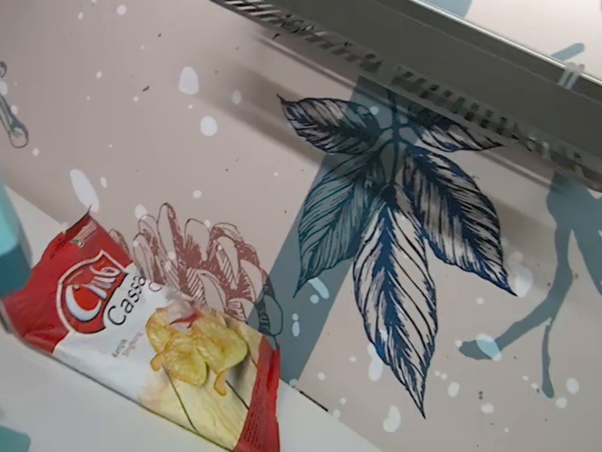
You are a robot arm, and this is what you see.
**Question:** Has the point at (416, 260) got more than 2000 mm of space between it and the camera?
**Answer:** no

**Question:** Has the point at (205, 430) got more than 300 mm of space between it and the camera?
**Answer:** yes

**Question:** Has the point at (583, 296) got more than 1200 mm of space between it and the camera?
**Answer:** no

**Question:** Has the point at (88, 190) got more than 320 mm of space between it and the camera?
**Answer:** yes

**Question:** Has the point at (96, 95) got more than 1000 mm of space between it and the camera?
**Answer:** no

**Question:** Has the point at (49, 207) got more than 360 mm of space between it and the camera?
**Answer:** yes

